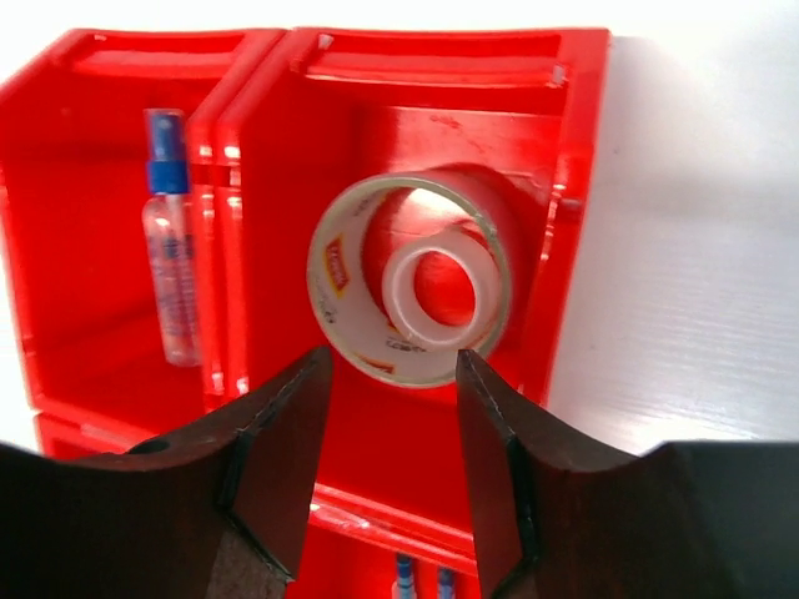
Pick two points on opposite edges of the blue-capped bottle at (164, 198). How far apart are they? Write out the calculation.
True size ~ 13.1 cm
Edge pixels: (159, 108), (176, 365)
Size in pixels = sqrt((176 - 159)**2 + (365 - 108)**2) = 258 px
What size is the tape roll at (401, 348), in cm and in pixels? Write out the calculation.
True size ~ 8.4 cm
Edge pixels: (412, 172), (412, 386)
Size in pixels = 386 - 172 = 214 px
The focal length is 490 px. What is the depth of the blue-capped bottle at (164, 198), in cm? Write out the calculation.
Distance from the camera = focal length * true size / size in pixels = 490 * 13.1 / 258 = 24.9 cm
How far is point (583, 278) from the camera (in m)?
0.212
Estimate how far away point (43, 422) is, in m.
0.237
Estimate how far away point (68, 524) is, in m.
0.043
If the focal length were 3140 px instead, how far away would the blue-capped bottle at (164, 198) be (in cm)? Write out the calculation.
Distance from the camera = focal length * true size / size in pixels = 3140 * 13.1 / 258 = 159.4 cm
